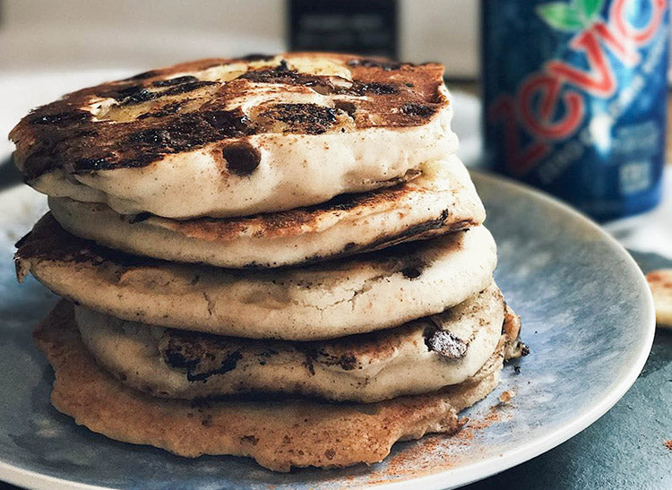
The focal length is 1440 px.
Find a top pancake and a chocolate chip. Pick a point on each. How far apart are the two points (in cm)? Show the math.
Top pancake: at (239, 135), depth ≈ 36.8 cm
Chocolate chip: at (446, 345), depth ≈ 37.7 cm
Gap in the image plane ≈ 7.6 cm
Depth gap = 37.7 − 36.8 = 0.9 cm
Distance = √(gap in the image plane² + depth gap²) = √(7.6² + 0.9²) = 7.7 cm
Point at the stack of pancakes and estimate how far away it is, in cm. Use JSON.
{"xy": [264, 257], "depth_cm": 35.9}
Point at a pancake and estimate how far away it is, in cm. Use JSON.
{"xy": [246, 420], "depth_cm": 37.2}
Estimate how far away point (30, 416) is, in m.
0.386
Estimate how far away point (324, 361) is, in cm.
36.8
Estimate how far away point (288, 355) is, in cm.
37.3
